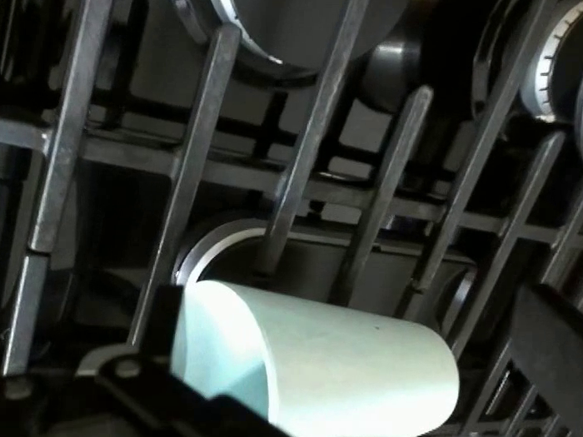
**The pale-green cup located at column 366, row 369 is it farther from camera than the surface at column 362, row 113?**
No

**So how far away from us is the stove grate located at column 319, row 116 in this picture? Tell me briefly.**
Around 257 mm.

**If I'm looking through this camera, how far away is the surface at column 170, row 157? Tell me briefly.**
Around 234 mm.

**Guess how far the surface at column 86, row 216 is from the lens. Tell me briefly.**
Around 253 mm.

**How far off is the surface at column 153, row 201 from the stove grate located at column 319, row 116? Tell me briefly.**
About 80 mm.

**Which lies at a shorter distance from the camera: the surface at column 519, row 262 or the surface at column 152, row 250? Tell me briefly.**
That would be the surface at column 152, row 250.

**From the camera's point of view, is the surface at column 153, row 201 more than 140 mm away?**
Yes

